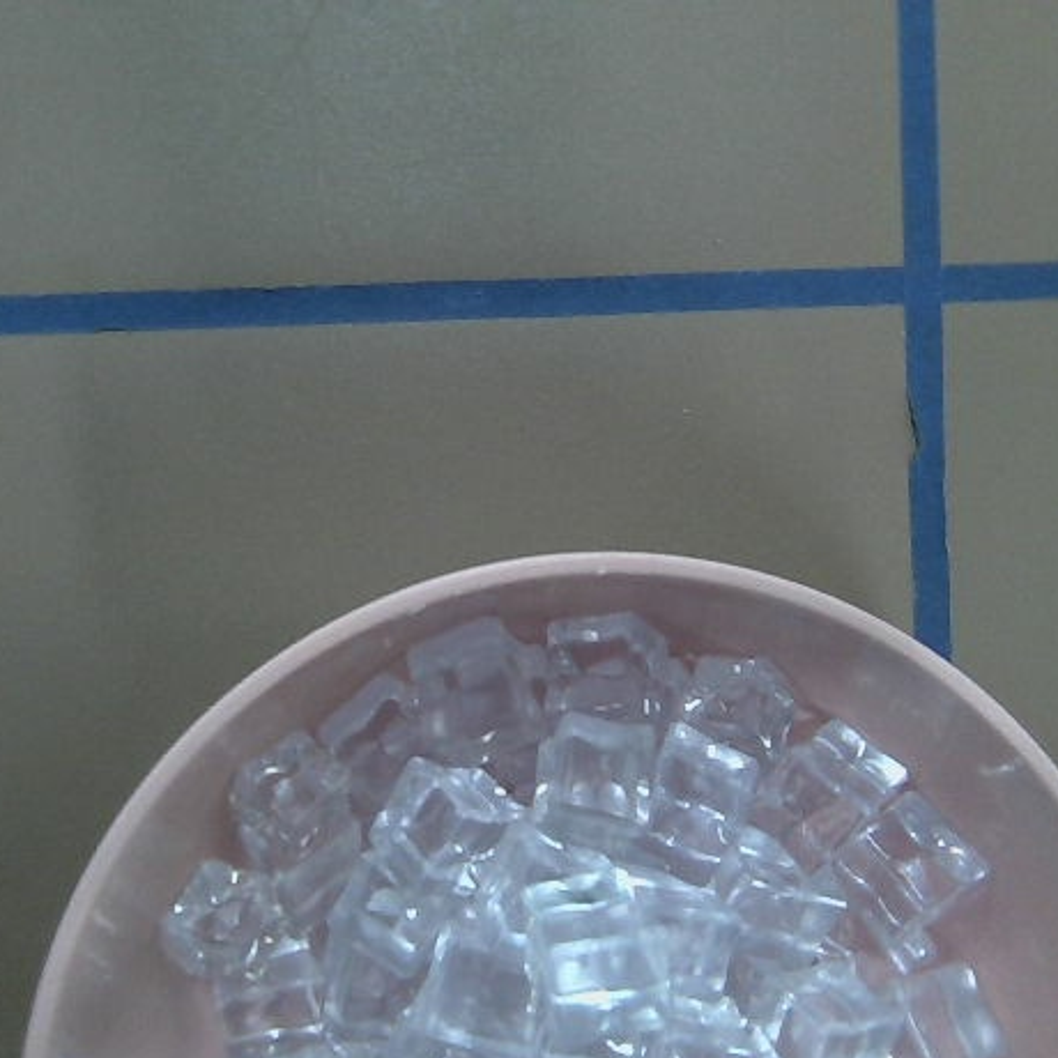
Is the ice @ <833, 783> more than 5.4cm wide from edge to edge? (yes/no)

no

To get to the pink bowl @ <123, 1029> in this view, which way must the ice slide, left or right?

left

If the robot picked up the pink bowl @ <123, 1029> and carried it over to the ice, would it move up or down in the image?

up

